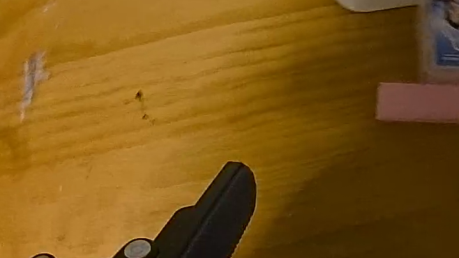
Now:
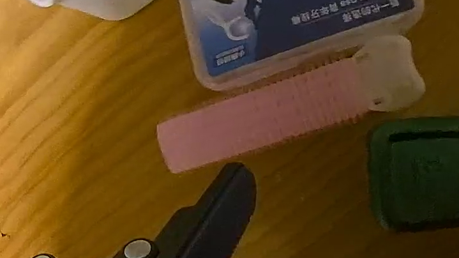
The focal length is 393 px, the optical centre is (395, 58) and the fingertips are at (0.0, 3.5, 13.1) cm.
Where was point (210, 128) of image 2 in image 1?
[420, 98]
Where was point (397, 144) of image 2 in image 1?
out of view
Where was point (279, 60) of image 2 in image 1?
out of view
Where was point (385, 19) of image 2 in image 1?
out of view
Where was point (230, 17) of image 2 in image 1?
[456, 36]
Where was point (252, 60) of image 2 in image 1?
out of view
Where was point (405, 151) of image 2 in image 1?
out of view
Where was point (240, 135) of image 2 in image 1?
[439, 107]
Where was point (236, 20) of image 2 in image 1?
out of view
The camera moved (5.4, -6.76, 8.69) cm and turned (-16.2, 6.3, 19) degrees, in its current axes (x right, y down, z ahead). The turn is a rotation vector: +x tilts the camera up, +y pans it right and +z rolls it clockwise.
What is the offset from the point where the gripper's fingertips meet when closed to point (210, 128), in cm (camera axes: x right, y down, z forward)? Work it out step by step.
In image 1: (420, 98)
Lens distortion: too large to triangulate
Depth by eye ≈ 13.2 cm
Right of the camera ≈ -6.9 cm
Down from the camera ≈ 2.6 cm
Offset = (right, down, depth) - fingertips = (-6.9, 2.6, 13.2) - (0.0, 3.5, 13.1) = (-6.9, -0.9, 0.1) cm
Would the fingertips close on that exact spot? no
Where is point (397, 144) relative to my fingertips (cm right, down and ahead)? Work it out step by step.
In image 1: out of view, so can't triangulate
Depth by eye ≈ 12.2 cm
Right of the camera = (x - centre x) · depth / focal length = (397 - 395) · 12.2 / 393 = 0.1 cm
Down from the camera = (y - centre y) · depth / focal length = (144 - 58) · 12.2 / 393 = 2.7 cm
Offset = (right, down, depth) - fingertips = (0.1, 2.7, 12.2) - (0.0, 3.5, 13.1) = (0.1, -0.8, -0.9) cm
Would the fingertips close on that exact spot? yes
